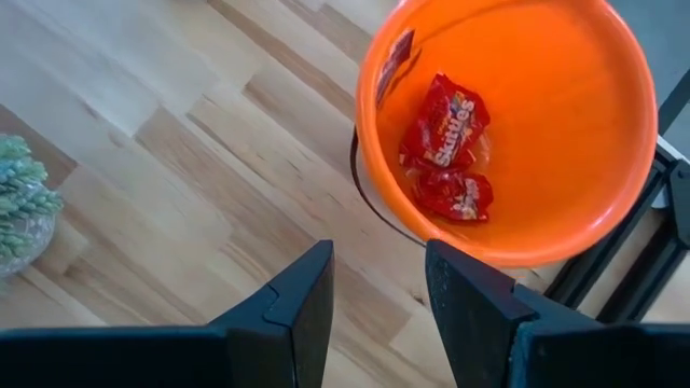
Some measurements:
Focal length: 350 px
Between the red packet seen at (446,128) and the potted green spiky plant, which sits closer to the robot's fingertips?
The red packet.

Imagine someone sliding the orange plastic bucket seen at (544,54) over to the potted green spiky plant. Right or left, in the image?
Left.

